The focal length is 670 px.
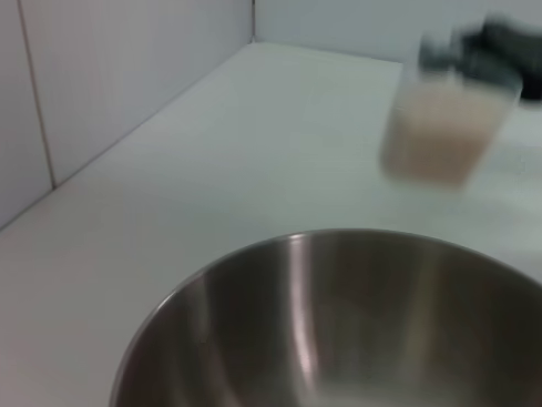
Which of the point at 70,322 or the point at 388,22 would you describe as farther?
the point at 388,22

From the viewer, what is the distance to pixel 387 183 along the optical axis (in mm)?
579

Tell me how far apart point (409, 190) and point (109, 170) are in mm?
261

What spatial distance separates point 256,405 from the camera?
0.375 metres

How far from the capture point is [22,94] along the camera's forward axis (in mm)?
509

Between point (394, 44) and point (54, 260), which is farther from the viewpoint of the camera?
point (394, 44)

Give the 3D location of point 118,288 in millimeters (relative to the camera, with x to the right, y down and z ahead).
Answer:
(-104, 58, 466)

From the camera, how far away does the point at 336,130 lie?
662 mm

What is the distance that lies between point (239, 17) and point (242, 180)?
316mm

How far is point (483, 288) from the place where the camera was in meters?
0.370

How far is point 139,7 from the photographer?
620 mm

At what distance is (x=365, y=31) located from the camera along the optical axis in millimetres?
810

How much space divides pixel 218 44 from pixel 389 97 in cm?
21.0

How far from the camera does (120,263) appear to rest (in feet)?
1.600

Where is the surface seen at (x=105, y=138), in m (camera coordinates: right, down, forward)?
(-0.150, -0.060, 0.620)

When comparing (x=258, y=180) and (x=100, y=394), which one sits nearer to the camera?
(x=100, y=394)

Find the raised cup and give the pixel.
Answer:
(439, 129)

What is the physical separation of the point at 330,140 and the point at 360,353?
0.287m
